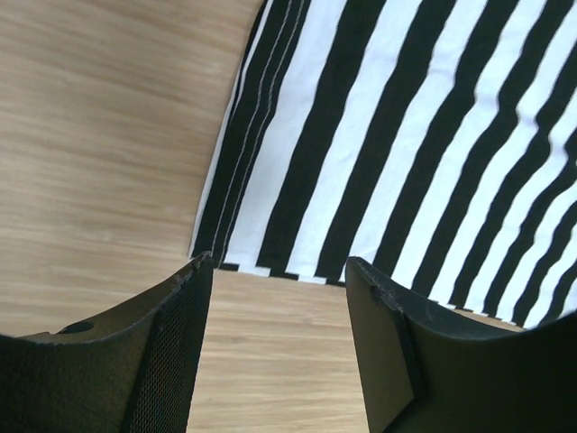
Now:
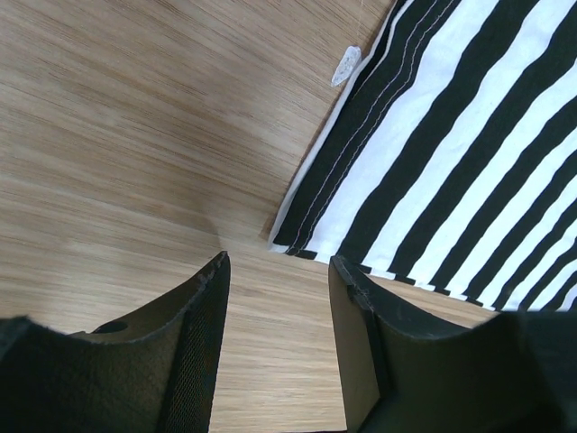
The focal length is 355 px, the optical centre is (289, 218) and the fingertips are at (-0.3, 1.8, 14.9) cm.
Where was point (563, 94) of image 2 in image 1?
[431, 99]
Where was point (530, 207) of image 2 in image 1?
[450, 202]
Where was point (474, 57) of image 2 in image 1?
[330, 84]
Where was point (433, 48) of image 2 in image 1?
[288, 83]
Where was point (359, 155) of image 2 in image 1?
[250, 175]
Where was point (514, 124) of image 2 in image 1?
[396, 129]
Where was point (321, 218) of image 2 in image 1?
[232, 233]
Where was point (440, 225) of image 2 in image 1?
[356, 228]
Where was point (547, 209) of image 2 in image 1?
[470, 201]
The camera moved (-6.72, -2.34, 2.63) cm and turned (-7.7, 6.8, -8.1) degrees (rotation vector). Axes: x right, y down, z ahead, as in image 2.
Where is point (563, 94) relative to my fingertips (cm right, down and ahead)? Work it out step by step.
Same point in image 1: (431, 99)
Lens distortion: small
With the camera's turn undone = (431, 99) rotated by (7.7, -6.8, 8.1) degrees = (409, 69)
Disparity in x = 409 - 563 = -154 px
Pixels from centre = 409 - 289 = 120 px
Depth = (focal length * move right - pixels from centre * move ahead) / disparity = (355 * (-6.72) - 120 * 2.63) / (-154) = (-2385.6 - 315.6) / (-154) = -2701.2 / (-154) = 17.5 cm
Right of the camera ~ 13.7 cm
Down from the camera ~ -6.2 cm
From the fingertips = (right, down, depth) - fingertips = (13.7, -6.2, 17.5) - (-0.3, 1.8, 14.9) = (14.0, -8.0, 2.6) cm
Would closing now pinch that exact spot? no
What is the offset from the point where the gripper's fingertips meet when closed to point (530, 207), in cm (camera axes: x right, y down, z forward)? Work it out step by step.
Same point in image 1: (450, 202)
Lens distortion: small
With the camera's turn undone = (450, 202) rotated by (7.7, -6.8, 8.1) degrees = (407, 175)
Disparity in x = 407 - 530 = -123 px
Pixels from centre = 407 - 289 = 118 px
Depth = (focal length * move right - pixels from centre * move ahead) / disparity = (355 * (-6.72) - 118 * 2.63) / (-123) = (-2385.6 - 310.34) / (-123) = -2695.94 / (-123) = 21.9 cm
Right of the camera ~ 15.0 cm
Down from the camera ~ -0.7 cm
From the fingertips = (right, down, depth) - fingertips = (15.0, -0.7, 21.9) - (-0.3, 1.8, 14.9) = (15.3, -2.5, 7.0) cm
Would closing now pinch that exact spot? no
